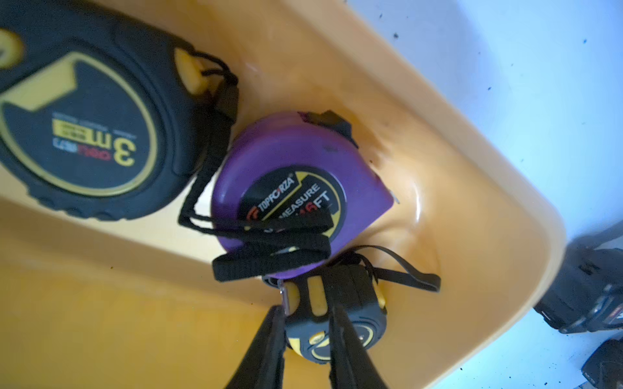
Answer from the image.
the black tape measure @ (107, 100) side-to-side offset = left by 0.06 m
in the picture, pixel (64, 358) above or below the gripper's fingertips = below
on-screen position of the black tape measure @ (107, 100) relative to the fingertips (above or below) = above
